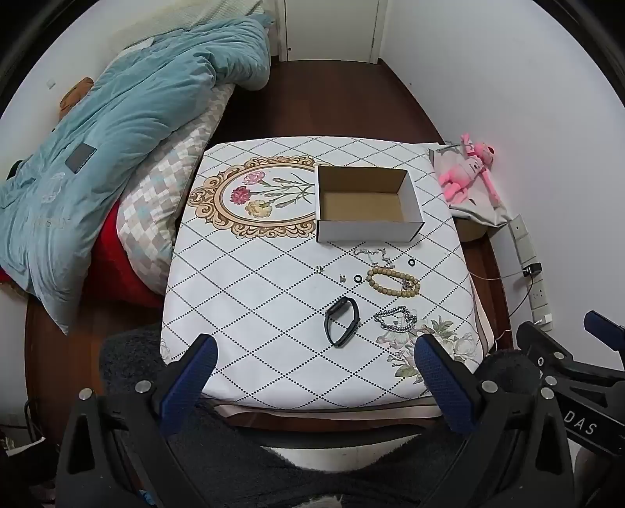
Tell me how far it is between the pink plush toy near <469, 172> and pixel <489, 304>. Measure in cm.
54.6
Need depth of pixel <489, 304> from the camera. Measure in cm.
80.6
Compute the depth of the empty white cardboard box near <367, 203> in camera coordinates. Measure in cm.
44.6
